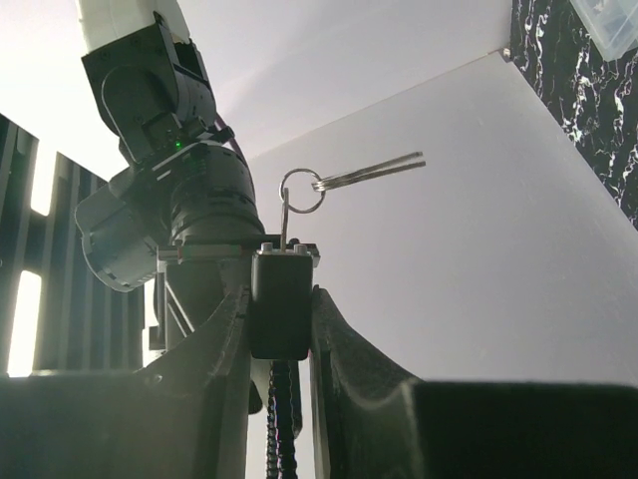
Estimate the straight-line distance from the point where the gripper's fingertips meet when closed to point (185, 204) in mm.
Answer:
127

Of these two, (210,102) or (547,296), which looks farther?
(547,296)

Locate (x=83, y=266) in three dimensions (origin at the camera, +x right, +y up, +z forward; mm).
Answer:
(-1489, -173, 2609)

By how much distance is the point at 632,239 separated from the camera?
0.735m

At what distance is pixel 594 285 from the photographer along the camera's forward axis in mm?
731

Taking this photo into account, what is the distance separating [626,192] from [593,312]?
0.196 m

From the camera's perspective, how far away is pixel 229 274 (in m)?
0.196

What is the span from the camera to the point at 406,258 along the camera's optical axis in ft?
2.795

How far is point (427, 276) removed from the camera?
824mm

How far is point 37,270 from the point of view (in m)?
2.252

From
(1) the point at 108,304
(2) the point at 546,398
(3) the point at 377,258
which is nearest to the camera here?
(2) the point at 546,398

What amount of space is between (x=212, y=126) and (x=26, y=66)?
639mm

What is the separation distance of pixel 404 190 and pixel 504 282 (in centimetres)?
27.2

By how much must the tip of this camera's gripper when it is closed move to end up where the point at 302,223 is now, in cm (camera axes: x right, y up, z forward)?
(-2.5, 5.6, 81.5)

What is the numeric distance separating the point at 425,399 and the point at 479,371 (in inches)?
29.97

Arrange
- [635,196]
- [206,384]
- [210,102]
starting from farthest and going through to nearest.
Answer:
[635,196] > [210,102] > [206,384]

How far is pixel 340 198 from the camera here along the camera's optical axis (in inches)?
37.79

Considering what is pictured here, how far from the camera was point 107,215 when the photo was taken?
0.280 metres

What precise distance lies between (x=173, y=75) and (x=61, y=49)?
2.043 feet

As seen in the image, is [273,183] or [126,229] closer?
[126,229]

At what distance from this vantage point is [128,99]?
24.5 cm

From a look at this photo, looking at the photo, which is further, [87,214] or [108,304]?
[108,304]

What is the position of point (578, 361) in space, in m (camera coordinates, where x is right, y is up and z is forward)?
(0.402, -0.190, 0.692)

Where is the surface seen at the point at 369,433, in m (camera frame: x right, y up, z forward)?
(0.006, -0.023, 0.051)

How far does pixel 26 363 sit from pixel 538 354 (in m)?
2.237

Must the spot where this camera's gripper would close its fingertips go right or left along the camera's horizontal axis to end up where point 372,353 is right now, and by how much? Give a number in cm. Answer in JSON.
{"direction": "right", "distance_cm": 2.4}

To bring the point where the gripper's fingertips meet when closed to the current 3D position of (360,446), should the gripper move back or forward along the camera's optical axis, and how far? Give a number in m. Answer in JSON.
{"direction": "back", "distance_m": 0.093}
